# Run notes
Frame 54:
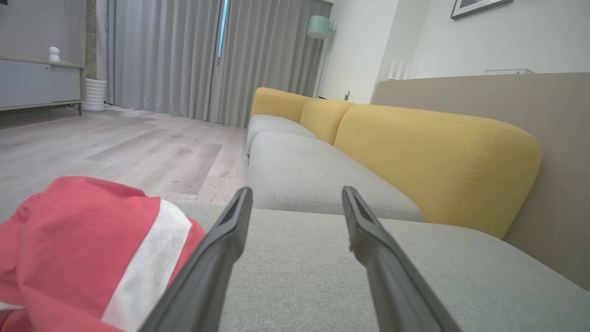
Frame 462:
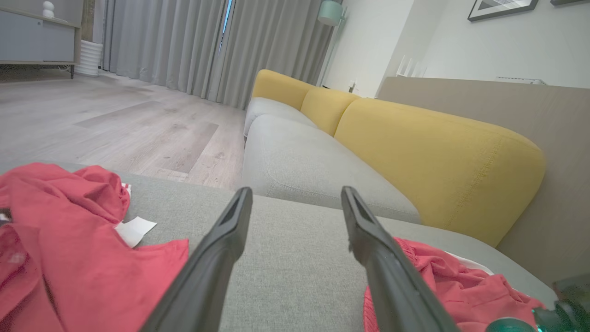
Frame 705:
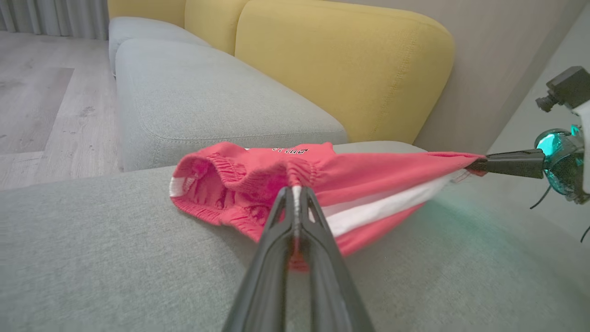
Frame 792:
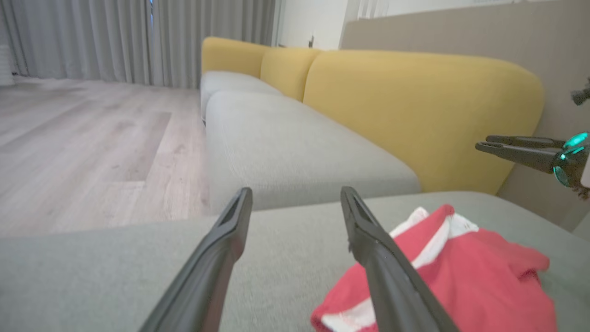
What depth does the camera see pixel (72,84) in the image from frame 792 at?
around 225 centimeters
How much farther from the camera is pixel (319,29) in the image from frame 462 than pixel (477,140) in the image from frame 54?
252 centimeters
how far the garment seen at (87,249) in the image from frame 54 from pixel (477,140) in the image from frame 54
around 92 centimeters
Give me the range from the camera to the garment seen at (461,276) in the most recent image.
around 22 centimeters
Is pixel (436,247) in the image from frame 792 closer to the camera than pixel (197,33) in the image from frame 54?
yep
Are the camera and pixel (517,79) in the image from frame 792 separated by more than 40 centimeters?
yep
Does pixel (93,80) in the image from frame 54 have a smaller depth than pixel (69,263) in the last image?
nope
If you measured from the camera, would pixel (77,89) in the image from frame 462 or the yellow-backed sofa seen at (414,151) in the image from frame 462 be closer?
the yellow-backed sofa seen at (414,151) in the image from frame 462
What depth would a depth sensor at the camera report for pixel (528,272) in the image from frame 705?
around 27 centimeters
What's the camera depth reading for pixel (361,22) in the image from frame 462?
around 239 centimeters
